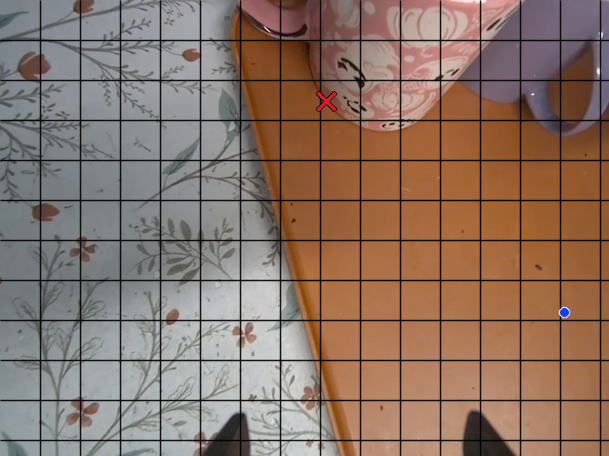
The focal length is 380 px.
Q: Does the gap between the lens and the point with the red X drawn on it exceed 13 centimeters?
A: yes
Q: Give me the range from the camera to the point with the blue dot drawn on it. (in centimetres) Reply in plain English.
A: I'd say 22.4 centimeters.
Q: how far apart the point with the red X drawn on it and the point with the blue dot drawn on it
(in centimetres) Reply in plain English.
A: I get 19.6 centimeters.
